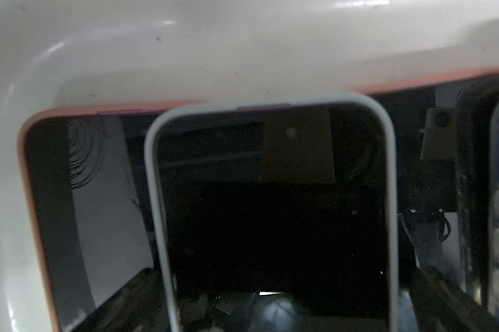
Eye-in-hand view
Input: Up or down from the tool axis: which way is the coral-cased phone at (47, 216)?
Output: up
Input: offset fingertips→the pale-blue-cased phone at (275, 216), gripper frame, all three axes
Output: left by 3 mm, up by 30 mm, back by 2 mm
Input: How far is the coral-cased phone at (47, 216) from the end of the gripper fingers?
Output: ~85 mm
